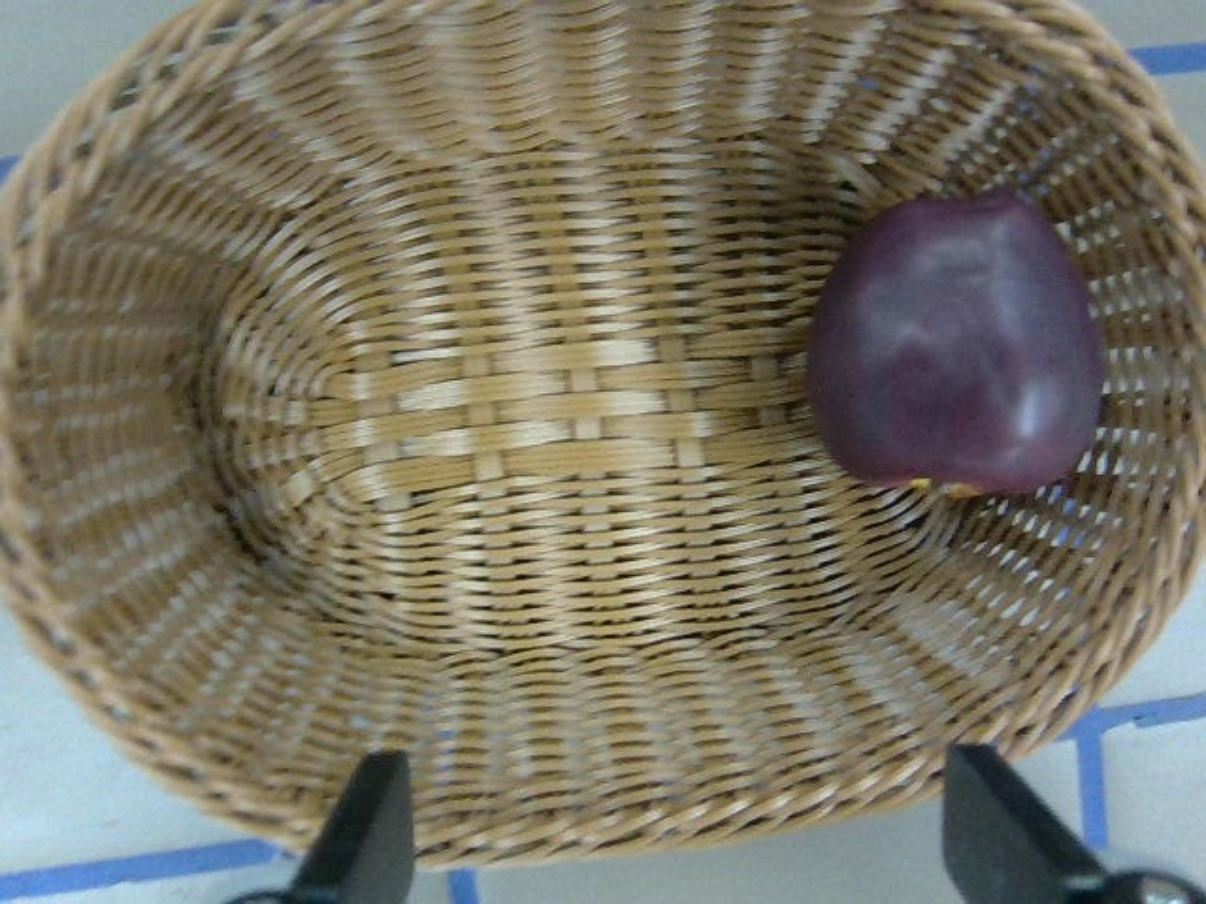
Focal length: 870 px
Can the hand, opened 10 centimeters, get around the maroon apple at 956,362?
Yes.
So how far away from us is the basket at 407,443 in this picture, in cm?
From the viewpoint of this photo, the basket at 407,443 is 28.7 centimeters away.
